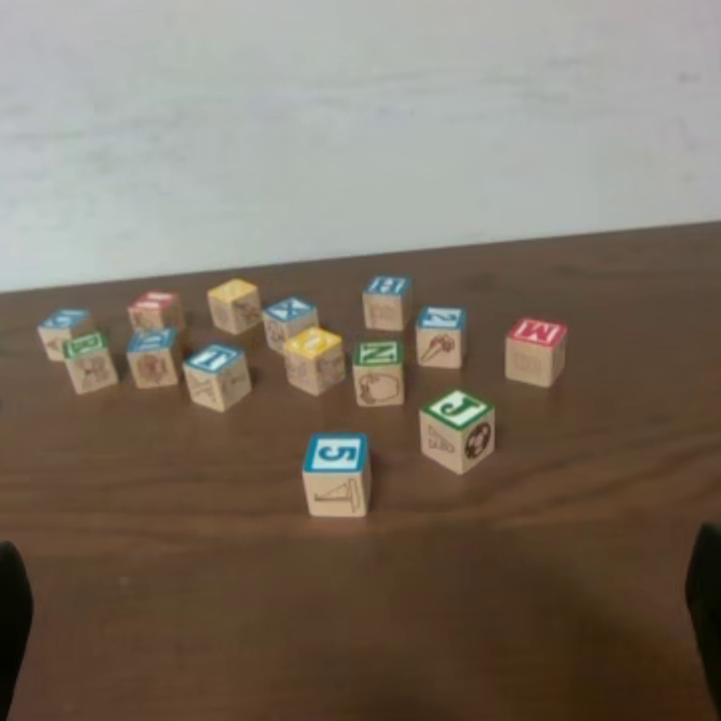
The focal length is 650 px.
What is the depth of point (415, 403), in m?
0.409
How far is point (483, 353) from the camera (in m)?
0.449
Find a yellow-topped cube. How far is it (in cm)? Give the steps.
Pixel: (313, 349)
Edges: (311, 330), (319, 393)
Span in the image = sqrt((319 - 311)^2 + (393 - 330)^2) = 64 px
True span: about 4.3 cm
Depth = focal length * true span / span in the image = 650 * 4.3 / 64 = 43.7 cm
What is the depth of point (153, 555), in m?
0.324
